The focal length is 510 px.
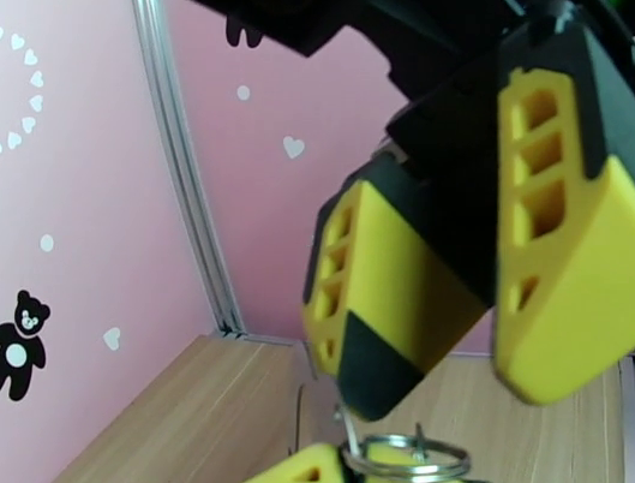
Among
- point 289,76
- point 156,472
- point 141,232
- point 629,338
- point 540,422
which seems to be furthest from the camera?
point 141,232

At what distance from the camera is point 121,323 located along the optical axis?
75.6 centimetres

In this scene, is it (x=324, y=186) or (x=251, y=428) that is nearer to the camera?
(x=251, y=428)

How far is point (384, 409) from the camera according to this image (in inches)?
4.77

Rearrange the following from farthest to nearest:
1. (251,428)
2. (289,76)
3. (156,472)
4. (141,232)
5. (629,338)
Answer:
1. (141,232)
2. (289,76)
3. (251,428)
4. (156,472)
5. (629,338)

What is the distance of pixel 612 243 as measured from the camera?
0.229ft

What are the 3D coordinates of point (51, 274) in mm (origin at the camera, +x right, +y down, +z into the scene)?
(-382, 51, 642)

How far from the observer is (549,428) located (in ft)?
1.67

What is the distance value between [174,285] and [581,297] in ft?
2.80

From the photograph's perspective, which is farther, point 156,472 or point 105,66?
point 105,66

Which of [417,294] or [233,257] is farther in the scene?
[233,257]

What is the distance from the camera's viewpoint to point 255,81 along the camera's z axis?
75.6 centimetres

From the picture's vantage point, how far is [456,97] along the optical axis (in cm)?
13.2

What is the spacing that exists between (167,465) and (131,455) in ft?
0.22

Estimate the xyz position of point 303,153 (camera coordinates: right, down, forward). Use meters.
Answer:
(-0.022, -0.134, 0.767)

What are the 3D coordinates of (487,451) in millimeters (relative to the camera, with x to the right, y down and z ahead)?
(188, 239, 510)

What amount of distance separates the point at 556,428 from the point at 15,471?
702 mm

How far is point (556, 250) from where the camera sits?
0.243 feet

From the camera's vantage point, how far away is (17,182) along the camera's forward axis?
593 mm

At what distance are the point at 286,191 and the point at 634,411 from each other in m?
0.60

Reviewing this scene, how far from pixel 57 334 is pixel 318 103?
20.14 inches

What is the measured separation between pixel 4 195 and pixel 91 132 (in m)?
0.19

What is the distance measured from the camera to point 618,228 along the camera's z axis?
6.9 centimetres
